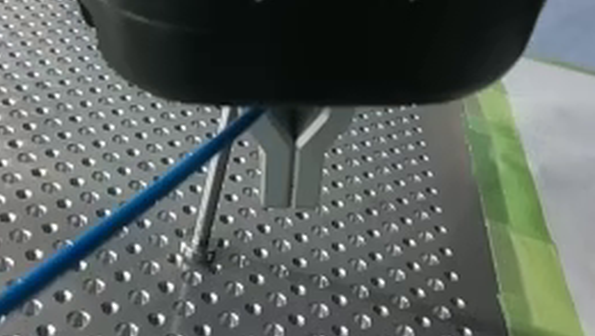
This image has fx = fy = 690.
Q1. camera to the point at column 447, row 113 distance pls
Measure in centimeters.
A1. 54.5

Q2. I want to know how far the point at column 21, row 97 is from the point at column 24, row 85. Measure in centimeters.
A2. 1.6

Q3. I'm trying to figure out if the point at column 397, row 270 or the point at column 424, row 190 is closer to the camera. Which?
A3. point at column 397, row 270

Q4. What's the camera depth reading for the point at column 21, row 97, in centimeters?
A4. 40.4

Q5. what depth is the point at column 24, row 85 at
Measure in centimeters.
A5. 41.7

Q6. Quick one: depth of the point at column 326, row 227, in centimeters?
A6. 37.7

